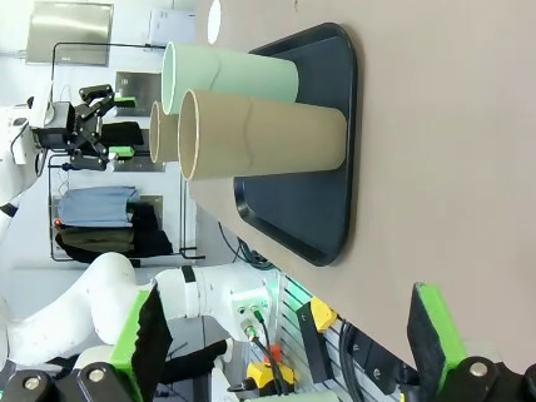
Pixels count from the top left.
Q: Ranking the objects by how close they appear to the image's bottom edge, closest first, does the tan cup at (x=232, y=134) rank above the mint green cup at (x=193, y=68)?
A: yes
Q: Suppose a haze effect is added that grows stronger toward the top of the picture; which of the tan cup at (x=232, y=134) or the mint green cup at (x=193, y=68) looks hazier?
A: the mint green cup
